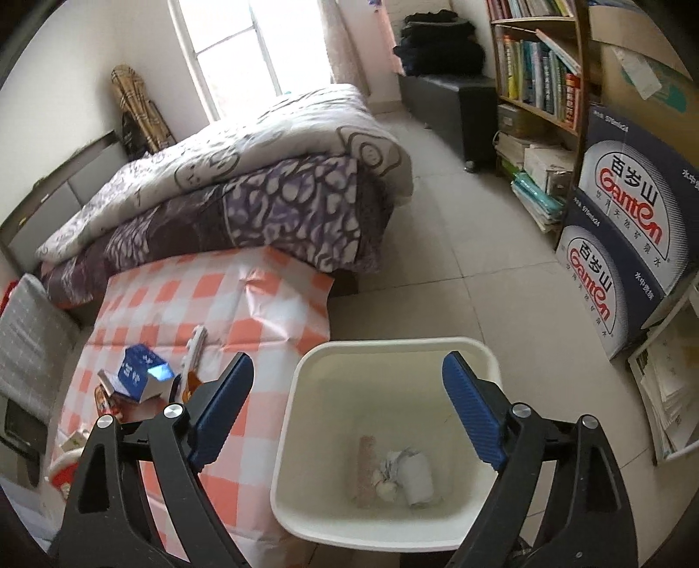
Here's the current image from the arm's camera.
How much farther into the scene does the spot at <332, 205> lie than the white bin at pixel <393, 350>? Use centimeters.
roughly 17 cm
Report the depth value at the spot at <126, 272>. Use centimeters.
roughly 56 cm
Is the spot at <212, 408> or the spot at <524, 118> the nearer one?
the spot at <212, 408>
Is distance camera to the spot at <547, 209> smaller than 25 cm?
no
